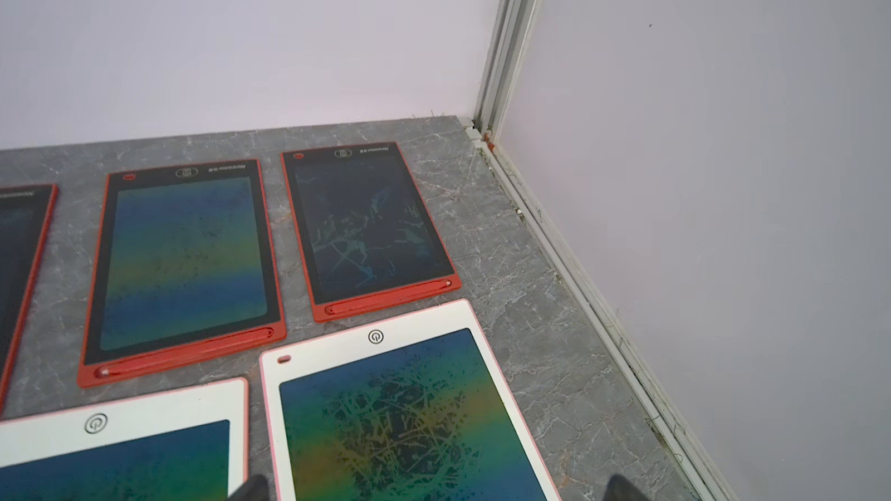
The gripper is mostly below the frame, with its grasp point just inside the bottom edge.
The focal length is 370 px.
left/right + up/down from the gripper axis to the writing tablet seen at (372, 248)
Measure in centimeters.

left 6.7; down 5.4

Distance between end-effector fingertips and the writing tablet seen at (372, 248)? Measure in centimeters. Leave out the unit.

31.9

